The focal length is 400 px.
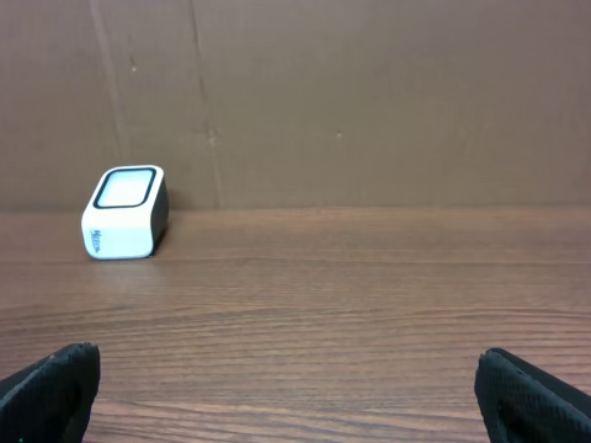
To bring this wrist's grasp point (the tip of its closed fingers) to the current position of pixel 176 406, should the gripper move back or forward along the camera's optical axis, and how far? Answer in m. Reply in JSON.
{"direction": "forward", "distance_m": 0.210}

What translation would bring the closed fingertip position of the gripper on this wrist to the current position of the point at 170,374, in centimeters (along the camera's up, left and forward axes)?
(-9.5, 10.3, 23.9)

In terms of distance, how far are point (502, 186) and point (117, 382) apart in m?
0.57

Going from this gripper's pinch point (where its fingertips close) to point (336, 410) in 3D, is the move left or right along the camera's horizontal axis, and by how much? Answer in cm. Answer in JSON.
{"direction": "right", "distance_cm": 3.3}

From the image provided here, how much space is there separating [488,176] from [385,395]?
16.30 inches

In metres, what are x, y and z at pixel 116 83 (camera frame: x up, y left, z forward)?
(0.206, 0.266, 0.583)

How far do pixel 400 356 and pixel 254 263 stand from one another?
0.21 m

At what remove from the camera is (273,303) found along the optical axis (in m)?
0.42

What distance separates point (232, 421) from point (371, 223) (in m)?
0.36

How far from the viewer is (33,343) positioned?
374 mm

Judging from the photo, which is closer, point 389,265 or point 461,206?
point 389,265

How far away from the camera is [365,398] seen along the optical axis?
30.6 centimetres

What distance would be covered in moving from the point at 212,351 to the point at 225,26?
0.42 metres

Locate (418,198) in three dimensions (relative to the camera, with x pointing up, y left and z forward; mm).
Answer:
(35, -189, 622)

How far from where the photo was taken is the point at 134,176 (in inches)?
21.70

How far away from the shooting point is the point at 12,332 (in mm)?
390

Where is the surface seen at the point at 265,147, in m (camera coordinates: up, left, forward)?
(0.113, 0.046, 0.607)

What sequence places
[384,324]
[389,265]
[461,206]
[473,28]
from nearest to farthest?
[384,324] → [389,265] → [473,28] → [461,206]

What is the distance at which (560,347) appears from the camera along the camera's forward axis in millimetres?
345

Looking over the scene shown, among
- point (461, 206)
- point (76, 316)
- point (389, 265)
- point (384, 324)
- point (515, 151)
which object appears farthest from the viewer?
point (461, 206)

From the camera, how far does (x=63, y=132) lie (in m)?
0.62

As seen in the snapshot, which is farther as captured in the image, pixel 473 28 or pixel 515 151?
pixel 515 151

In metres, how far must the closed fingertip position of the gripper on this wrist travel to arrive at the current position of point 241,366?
0.26

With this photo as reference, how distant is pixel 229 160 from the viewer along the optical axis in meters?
0.62

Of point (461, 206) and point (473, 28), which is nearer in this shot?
point (473, 28)

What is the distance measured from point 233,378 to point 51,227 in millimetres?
459

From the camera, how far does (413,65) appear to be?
0.54 meters
